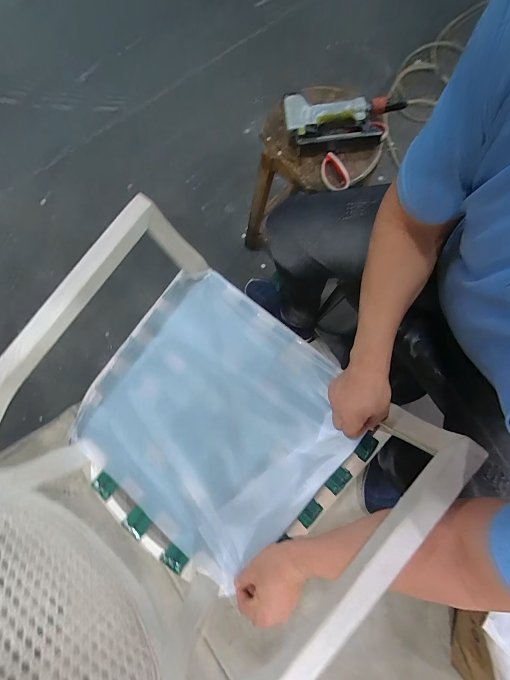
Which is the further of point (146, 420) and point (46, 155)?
point (46, 155)

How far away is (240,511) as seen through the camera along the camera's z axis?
512 millimetres

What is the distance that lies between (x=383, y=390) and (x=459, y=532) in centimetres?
18.9

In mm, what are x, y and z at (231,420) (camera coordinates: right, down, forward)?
(-44, 151, 548)

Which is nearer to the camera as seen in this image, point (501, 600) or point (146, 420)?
point (501, 600)

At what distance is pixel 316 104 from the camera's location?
60.8 centimetres

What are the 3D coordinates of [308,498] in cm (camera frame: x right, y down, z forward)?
(9.4, 27.7, 50.6)

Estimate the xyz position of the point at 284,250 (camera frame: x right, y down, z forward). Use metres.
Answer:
(0.056, -0.167, 0.537)

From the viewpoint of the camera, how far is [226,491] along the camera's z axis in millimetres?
520

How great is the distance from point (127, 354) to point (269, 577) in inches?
17.87

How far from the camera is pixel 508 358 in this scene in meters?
0.295

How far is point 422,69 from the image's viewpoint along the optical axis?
1.105 meters

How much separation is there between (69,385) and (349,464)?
98.4 centimetres

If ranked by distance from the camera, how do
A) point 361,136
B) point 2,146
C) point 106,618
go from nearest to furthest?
point 106,618 → point 361,136 → point 2,146

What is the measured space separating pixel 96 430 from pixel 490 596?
608 millimetres

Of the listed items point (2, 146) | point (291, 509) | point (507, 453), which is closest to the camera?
point (507, 453)

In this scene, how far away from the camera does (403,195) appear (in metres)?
0.327

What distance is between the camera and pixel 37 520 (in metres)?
0.406

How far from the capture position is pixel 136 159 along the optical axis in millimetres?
1283

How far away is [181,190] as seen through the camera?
111.1 centimetres

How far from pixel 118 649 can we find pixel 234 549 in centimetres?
19.7

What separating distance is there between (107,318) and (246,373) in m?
0.680

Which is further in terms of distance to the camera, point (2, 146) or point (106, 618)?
point (2, 146)
